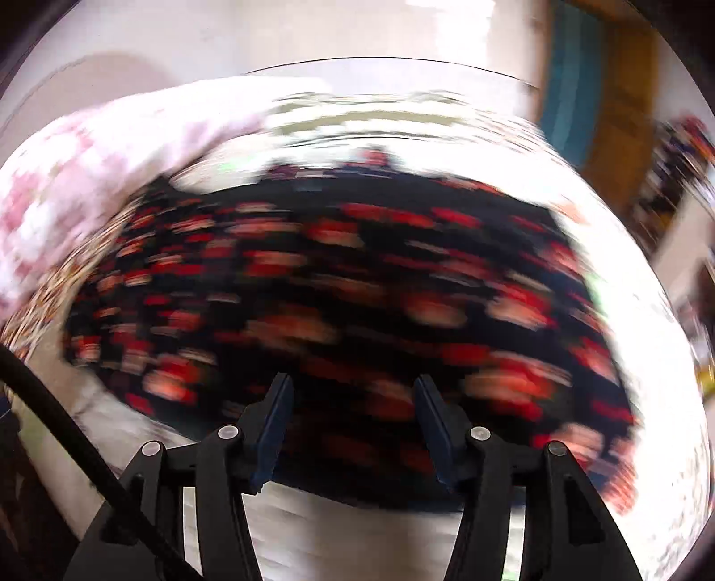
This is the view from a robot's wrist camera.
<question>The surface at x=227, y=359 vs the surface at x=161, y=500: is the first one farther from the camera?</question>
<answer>Yes</answer>
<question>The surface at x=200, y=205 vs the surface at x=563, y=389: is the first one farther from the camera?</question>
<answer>Yes</answer>
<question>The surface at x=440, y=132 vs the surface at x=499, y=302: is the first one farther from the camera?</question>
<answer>Yes</answer>
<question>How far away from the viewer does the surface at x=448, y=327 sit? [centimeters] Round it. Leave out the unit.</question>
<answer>14</answer>
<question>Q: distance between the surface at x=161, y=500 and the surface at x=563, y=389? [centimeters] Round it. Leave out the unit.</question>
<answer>18</answer>
